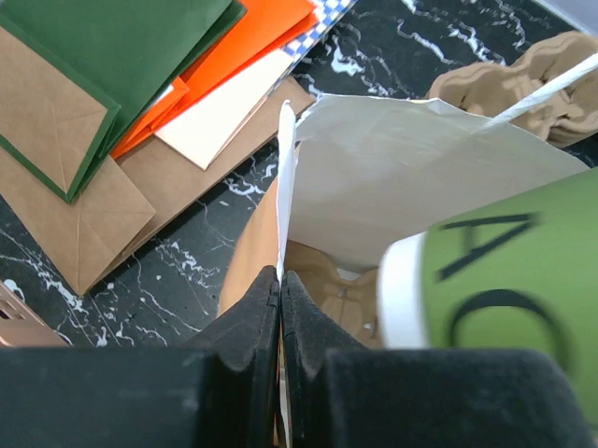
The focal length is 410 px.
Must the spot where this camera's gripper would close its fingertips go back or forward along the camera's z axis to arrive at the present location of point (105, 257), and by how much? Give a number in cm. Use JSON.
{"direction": "forward", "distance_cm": 21.7}

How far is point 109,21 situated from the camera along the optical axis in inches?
15.32

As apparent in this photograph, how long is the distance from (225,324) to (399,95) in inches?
17.66

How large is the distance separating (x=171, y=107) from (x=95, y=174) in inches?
3.74

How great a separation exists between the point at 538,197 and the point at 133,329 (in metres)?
0.382

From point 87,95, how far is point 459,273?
0.361 metres

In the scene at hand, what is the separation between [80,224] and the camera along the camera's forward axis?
0.373 m

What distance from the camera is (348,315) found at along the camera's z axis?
1.241ft

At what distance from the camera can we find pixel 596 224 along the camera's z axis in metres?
0.093

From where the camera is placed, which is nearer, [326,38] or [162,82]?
[162,82]

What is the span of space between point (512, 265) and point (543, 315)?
0.045 ft

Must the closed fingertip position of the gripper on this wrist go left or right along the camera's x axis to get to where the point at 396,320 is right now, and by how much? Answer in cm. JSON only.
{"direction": "right", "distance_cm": 3.6}

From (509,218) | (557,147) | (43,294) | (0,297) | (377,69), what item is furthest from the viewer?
(377,69)

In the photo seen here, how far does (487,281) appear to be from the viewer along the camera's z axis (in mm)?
105

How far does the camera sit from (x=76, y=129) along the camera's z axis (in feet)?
1.177

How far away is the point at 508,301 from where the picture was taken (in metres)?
0.100

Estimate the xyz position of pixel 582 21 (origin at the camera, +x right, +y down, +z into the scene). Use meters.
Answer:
(0.371, -0.266, 0.537)

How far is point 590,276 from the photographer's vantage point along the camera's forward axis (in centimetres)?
8.9

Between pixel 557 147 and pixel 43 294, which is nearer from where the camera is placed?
pixel 43 294

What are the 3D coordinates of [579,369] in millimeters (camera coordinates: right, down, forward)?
(62, 32, 89)

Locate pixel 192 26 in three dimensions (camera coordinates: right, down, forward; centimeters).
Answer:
(-10.2, -18.9, 38.2)

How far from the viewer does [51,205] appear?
1.256ft

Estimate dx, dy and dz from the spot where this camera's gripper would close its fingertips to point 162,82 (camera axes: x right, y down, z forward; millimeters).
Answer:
(-121, -152, 226)

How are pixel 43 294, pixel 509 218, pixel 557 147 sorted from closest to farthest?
pixel 509 218 → pixel 43 294 → pixel 557 147

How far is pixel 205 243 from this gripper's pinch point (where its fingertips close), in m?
0.287

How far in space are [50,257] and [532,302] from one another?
413mm

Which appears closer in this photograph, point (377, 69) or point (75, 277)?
point (75, 277)
